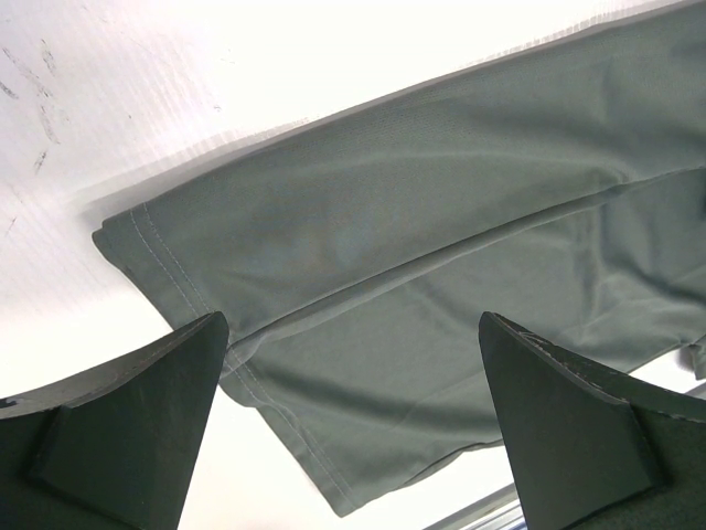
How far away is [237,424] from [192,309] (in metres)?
0.098

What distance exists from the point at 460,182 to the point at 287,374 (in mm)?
157

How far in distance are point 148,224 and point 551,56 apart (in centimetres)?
21.7

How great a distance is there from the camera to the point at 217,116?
191mm

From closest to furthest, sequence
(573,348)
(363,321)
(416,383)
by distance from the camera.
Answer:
(363,321) → (416,383) → (573,348)

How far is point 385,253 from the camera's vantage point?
0.831ft

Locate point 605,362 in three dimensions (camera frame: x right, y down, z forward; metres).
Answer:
(0.220, 0.080, 0.379)

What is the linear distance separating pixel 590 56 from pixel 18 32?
26.1 cm

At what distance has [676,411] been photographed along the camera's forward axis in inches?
2.60

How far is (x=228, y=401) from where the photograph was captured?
0.893 feet

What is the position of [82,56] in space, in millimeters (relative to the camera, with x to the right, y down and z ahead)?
(-106, -83, 165)

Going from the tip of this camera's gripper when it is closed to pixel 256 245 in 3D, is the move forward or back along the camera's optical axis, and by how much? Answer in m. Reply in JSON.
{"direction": "forward", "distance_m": 0.075}

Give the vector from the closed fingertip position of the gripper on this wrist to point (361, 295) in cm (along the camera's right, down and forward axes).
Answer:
(0.5, -0.3, 11.1)

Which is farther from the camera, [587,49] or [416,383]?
[416,383]

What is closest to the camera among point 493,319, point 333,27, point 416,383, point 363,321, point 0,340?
point 493,319

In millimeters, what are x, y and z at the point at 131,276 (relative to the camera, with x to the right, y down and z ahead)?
(-108, 2, 208)

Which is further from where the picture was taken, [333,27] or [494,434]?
[494,434]

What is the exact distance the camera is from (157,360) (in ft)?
0.329

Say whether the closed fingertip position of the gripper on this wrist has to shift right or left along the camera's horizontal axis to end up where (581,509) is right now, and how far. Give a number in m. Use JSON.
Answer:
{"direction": "right", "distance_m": 0.046}

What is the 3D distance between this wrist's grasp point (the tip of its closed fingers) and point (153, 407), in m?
0.069

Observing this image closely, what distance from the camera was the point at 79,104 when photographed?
17.2 centimetres

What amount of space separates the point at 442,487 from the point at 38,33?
16.98 inches

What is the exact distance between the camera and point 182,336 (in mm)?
118

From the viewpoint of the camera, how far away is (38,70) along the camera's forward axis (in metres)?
0.163

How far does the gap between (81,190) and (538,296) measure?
0.288 m

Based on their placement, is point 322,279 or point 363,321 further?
point 363,321

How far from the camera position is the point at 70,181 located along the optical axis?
18.5cm
